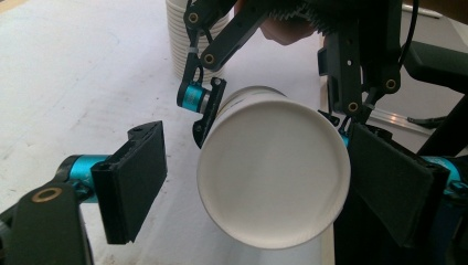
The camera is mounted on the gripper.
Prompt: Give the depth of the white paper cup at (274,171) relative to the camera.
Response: 7.7 centimetres

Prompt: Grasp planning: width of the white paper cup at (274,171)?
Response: 4.8 centimetres

